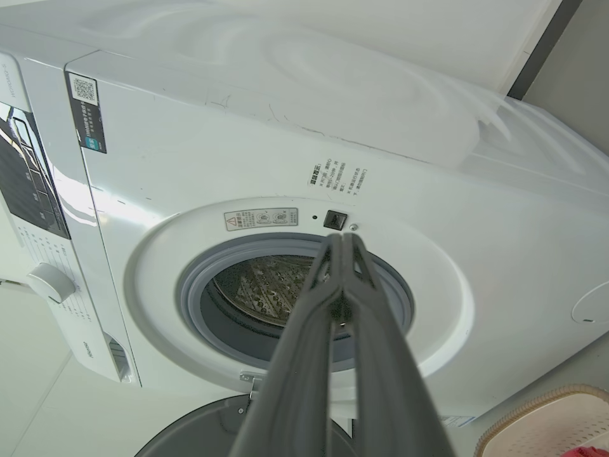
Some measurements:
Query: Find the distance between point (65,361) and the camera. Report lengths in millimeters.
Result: The distance from the camera to point (65,361) is 1134mm.
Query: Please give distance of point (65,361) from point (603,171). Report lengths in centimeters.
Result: distance from point (65,361) to point (603,171) is roughly 154.8cm
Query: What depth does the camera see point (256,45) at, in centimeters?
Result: The distance from the camera to point (256,45) is 41.7cm.
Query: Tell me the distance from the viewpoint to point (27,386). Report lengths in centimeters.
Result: Relative to the camera, point (27,386) sits at a depth of 108.3cm.
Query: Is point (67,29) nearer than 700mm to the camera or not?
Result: yes
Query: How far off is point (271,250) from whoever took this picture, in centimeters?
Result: Looking through the camera, point (271,250) is about 37.1cm away.
